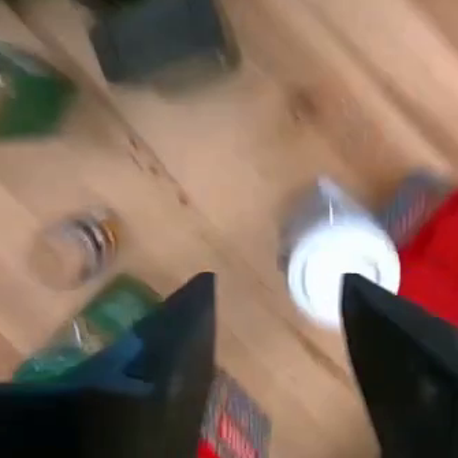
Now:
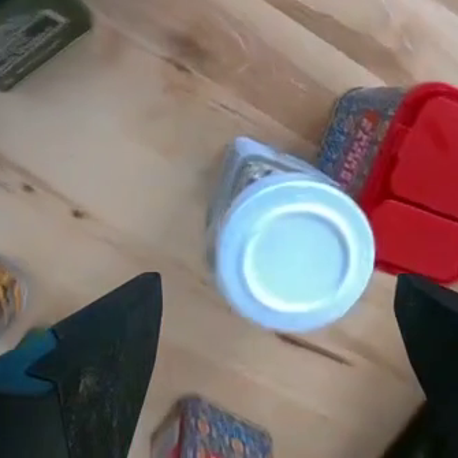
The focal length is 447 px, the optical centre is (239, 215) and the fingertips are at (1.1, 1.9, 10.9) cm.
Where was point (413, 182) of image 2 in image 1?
[444, 251]
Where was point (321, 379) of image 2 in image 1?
[324, 387]
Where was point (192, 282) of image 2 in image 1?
[253, 279]
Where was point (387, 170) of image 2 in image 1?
[426, 238]
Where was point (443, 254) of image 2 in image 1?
[453, 309]
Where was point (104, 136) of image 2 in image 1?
[222, 149]
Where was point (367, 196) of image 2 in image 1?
[407, 250]
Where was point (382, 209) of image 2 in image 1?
[415, 263]
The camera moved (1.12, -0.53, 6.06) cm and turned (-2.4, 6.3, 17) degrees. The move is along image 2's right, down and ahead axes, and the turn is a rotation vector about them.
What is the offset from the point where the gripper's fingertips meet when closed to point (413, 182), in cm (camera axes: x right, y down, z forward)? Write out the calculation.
Same point in image 1: (444, 251)
Lens distortion: small
Without the rotation = (444, 251) rotated by (2.4, -6.3, -17) degrees = (387, 180)
Parallax in x = 387 - 413 = -26 px
Pixels from centre = 387 - 239 = 148 px
Depth = (focal length * move right - pixels from centre * move ahead) / parallax = (447 * 1.12 - 148 * 6.06) / (-26) = (500.64 - 896.88) / (-26) = -396.24 / (-26) = 15.2 cm
Right of the camera = (x - centre x) * depth / focal length = (413 - 239) * 15.2 / 447 = 5.9 cm
Down from the camera = (y - centre y) * depth / focal length = (182 - 215) * 15.2 / 447 = -1.1 cm
From the fingertips = (right, down, depth) - fingertips = (5.9, -1.1, 15.2) - (1.1, 1.9, 10.9) = (4.8, -3.0, 4.3) cm
Between the fingers? no
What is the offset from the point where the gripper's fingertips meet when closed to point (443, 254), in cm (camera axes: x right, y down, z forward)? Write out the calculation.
Same point in image 1: (453, 309)
Lens distortion: small
Without the rotation = (453, 309) rotated by (2.4, -6.3, -17) degrees = (409, 230)
Parallax in x = 409 - 443 = -34 px
Pixels from centre = 409 - 239 = 170 px
Depth = (focal length * move right - pixels from centre * move ahead) / parallax = (447 * 1.12 - 170 * 6.06) / (-34) = (500.64 - 1030.2) / (-34) = -529.56 / (-34) = 15.6 cm
Right of the camera = (x - centre x) * depth / focal length = (443 - 239) * 15.6 / 447 = 7.1 cm
Down from the camera = (y - centre y) * depth / focal length = (254 - 215) * 15.6 / 447 = 1.4 cm
From the fingertips = (right, down, depth) - fingertips = (7.1, 1.4, 15.6) - (1.1, 1.9, 10.9) = (6.0, -0.5, 4.7) cm
Between the fingers? no
